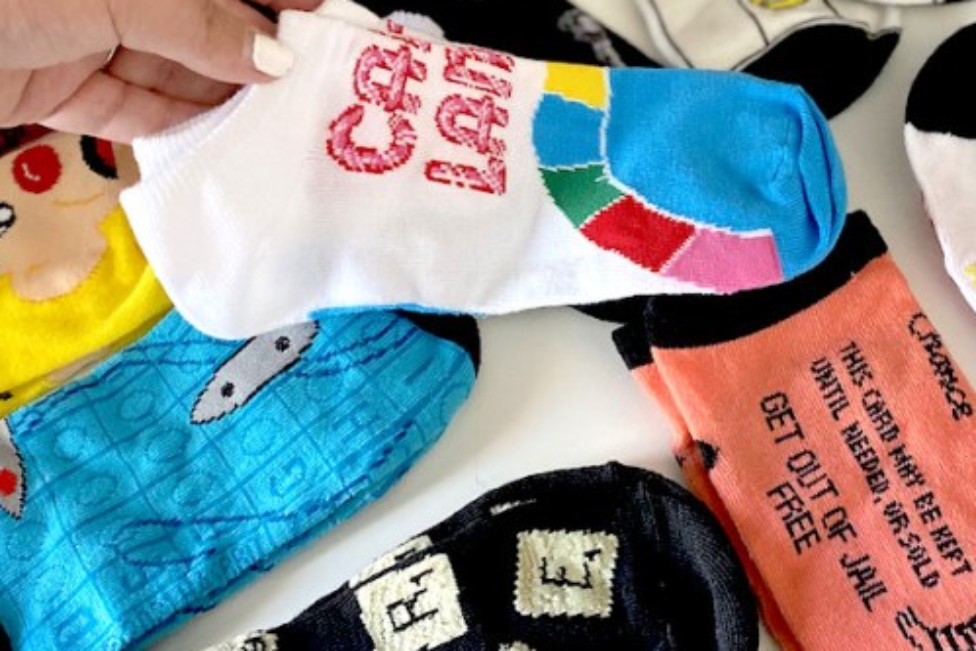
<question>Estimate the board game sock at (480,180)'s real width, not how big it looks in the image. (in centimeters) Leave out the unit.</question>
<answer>7.1</answer>
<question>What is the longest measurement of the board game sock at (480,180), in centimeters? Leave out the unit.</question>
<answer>19.1</answer>
